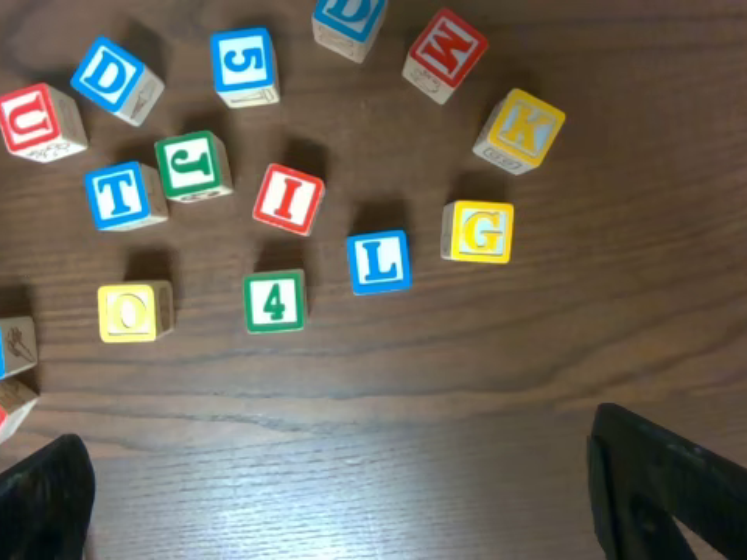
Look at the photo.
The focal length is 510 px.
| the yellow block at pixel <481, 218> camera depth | 25.6cm |
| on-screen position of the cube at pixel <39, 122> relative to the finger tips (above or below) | Above |
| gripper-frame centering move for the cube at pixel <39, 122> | 14.9cm to the left, 3.6cm up |
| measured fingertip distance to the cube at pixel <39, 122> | 25.2cm |
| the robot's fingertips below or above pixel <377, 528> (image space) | Above |
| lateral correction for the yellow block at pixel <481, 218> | Right |
